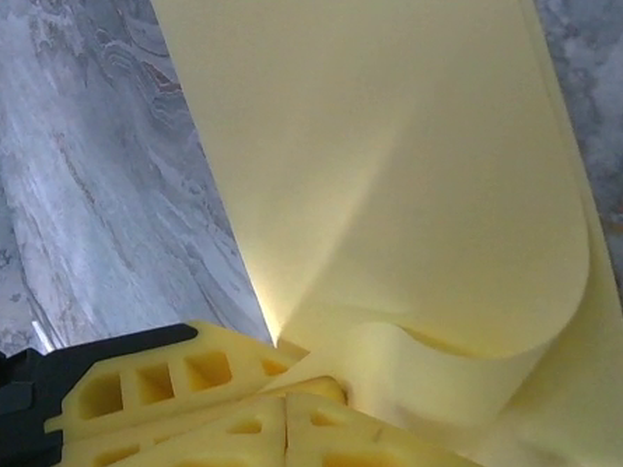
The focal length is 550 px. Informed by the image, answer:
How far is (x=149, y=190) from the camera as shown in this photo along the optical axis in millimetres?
213

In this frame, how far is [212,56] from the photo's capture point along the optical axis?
0.472 ft

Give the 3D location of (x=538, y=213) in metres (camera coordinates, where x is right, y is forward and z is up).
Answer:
(0.033, 0.082, 0.003)

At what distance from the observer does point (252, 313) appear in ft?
0.556

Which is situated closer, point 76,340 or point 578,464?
point 578,464

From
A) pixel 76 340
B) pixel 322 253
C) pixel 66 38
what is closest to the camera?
pixel 322 253

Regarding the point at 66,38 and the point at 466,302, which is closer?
the point at 466,302

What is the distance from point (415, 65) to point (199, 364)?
8.6cm

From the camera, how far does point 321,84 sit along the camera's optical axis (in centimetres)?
11.3

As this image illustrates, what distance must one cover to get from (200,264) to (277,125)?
0.078 meters

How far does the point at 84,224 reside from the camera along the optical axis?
0.318 metres

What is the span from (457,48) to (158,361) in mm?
96

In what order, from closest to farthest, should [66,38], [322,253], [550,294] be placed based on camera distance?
[550,294], [322,253], [66,38]

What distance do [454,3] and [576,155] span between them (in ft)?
0.097

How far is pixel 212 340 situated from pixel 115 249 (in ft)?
0.528

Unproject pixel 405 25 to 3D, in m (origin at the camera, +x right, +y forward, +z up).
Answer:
(0.016, 0.092, 0.035)

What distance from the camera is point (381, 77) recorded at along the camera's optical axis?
9.9 centimetres

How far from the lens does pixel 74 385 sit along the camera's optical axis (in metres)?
0.125

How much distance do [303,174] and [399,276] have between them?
3.4 centimetres

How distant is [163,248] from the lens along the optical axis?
218mm

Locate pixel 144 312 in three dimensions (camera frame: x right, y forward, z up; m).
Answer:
(-0.081, 0.263, -0.039)

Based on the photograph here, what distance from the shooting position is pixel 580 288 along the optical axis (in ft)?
0.263

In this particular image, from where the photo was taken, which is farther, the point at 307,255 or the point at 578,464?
the point at 307,255
